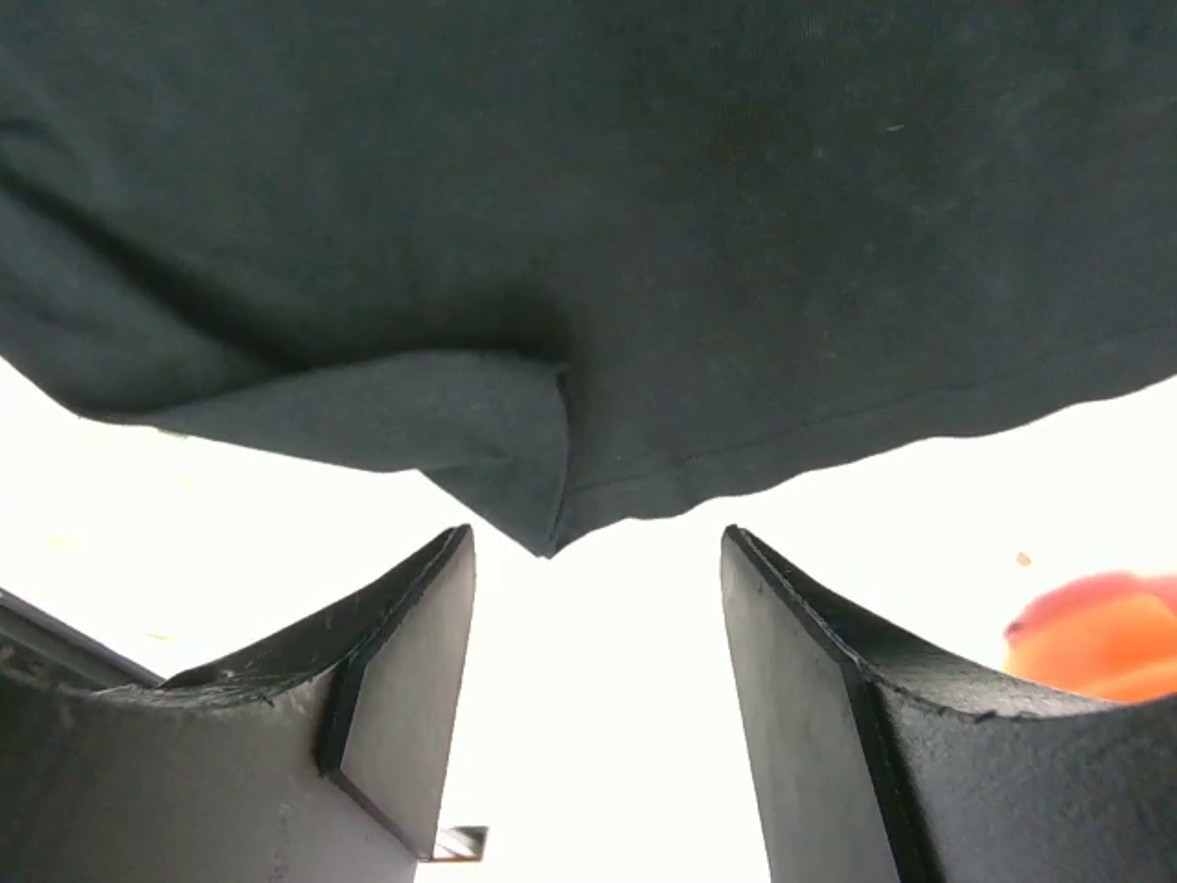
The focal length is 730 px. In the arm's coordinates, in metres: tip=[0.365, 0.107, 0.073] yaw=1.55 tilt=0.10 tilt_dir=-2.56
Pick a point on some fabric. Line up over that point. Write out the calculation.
Fabric: at (594, 262)
Spot straight below the gripper: (612, 356)
Gap right in the image ~ -0.005 m
Gap up in the image ~ 0.028 m
Image right, in the arm's axes = (cos(yaw), sin(yaw)) = (cos(1.55), sin(1.55)) = (0.021, 1.000)
Image up, in the arm's axes = (-sin(yaw), cos(yaw)) = (-1.000, 0.021)
Move = gap right * image right + gap up * image up = -0.005 * (0.021, 1.000) + 0.028 * (-1.000, 0.021) = (-0.028, -0.004) m
New position = tip + move = (0.365, 0.107) + (-0.028, -0.004) = (0.337, 0.103) m
Length of the move = sqrt((-0.028)**2 + (-0.004)**2) = 0.028 m
Lined up before moving (within 0.02 m)? 0.028 >= 0.02, so no
